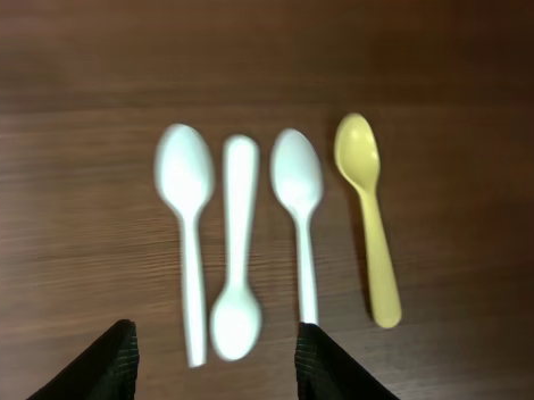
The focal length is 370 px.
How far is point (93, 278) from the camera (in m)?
0.251
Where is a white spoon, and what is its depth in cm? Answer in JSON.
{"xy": [182, 171], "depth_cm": 25.8}
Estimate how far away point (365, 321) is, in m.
0.280
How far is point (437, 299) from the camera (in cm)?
28.9
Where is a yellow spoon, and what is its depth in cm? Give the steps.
Pixel: (357, 151)
Opposite edges: (348, 115), (390, 326)
Size in pixels = √((390 - 348)² + (326 - 115)²) = 215 px
Physical size ≈ 16.0 cm
Depth = focal length · physical size / size in pixels = 370 · 16.0 / 215 = 27.5 cm
